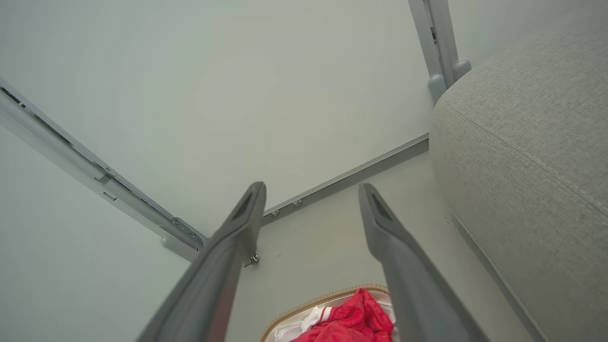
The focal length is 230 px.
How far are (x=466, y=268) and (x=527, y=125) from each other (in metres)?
0.32

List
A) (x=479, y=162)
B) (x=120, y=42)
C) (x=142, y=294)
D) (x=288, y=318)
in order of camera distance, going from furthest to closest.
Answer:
1. (x=142, y=294)
2. (x=120, y=42)
3. (x=288, y=318)
4. (x=479, y=162)

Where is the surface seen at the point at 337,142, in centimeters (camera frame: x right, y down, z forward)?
(9.6, -7.7, 65.6)

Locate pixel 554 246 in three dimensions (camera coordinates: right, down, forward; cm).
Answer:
(20.8, 6.4, 18.0)

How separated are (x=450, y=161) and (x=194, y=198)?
71.7cm

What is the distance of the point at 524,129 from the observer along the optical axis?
21.8 cm

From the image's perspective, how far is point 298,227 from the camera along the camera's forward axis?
752mm

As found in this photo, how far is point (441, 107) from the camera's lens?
34.8cm

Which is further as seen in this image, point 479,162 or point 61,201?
point 61,201

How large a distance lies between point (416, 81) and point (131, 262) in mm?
856

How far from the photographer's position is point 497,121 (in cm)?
24.7

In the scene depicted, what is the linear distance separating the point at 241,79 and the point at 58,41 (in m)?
0.40

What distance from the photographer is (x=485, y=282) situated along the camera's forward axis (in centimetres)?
38.9

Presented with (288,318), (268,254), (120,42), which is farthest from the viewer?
(268,254)

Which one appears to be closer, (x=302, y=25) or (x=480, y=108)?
(x=480, y=108)

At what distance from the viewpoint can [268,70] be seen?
547mm

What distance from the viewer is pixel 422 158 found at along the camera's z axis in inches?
26.34

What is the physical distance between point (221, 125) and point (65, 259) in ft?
1.49

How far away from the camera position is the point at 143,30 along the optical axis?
0.48 m

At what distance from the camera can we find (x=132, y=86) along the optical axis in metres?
0.55

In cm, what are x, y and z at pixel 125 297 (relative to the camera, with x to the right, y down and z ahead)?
(-42.8, 30.7, 53.5)

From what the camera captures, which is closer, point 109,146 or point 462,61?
point 462,61

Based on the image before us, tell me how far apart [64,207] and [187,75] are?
42.1 cm
